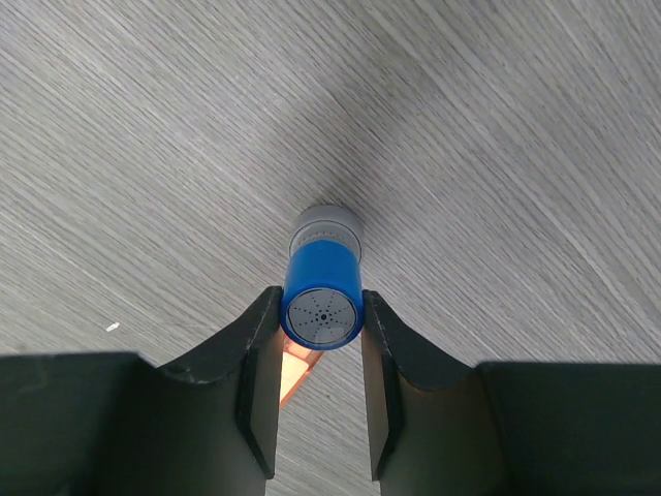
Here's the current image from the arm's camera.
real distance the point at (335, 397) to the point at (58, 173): 18cm
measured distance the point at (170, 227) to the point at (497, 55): 15cm
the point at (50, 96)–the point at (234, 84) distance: 7cm
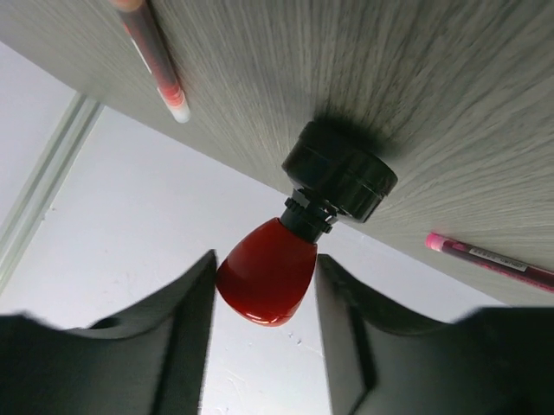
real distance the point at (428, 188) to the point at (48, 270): 54cm
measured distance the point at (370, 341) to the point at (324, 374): 42cm
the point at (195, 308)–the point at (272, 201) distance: 37cm
